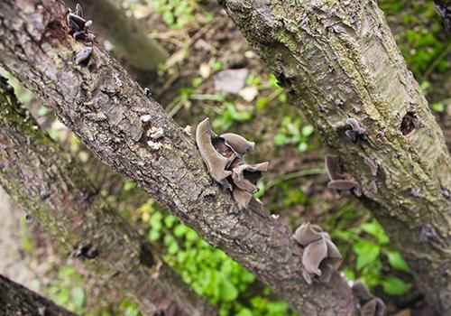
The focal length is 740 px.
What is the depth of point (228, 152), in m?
0.662
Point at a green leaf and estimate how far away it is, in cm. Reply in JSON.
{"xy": [375, 231], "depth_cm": 96.0}
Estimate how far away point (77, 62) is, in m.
0.562
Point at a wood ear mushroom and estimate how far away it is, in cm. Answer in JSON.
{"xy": [229, 162], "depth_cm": 65.2}
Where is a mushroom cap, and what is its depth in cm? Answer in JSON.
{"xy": [211, 153], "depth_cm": 64.3}
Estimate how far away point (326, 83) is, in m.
0.663
